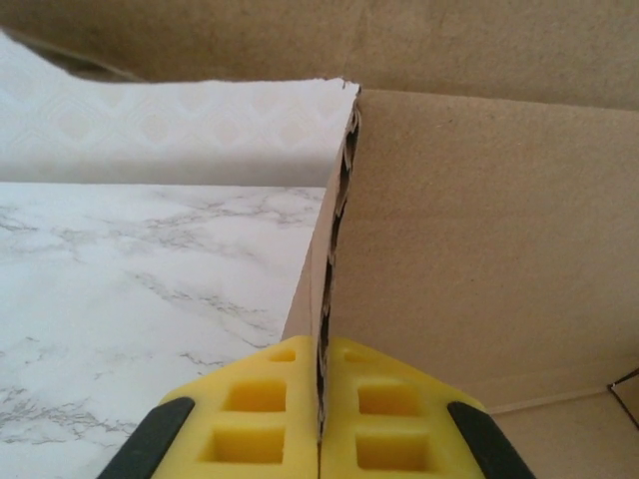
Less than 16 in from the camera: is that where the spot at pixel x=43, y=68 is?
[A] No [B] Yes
[B]
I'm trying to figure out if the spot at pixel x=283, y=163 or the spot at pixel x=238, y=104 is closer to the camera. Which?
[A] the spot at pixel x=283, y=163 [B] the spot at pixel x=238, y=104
[B]
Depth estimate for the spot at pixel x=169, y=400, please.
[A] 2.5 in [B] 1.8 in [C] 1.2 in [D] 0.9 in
[A]
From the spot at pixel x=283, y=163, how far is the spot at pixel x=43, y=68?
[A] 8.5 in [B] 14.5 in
[A]
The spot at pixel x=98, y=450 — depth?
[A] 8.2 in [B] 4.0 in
[A]
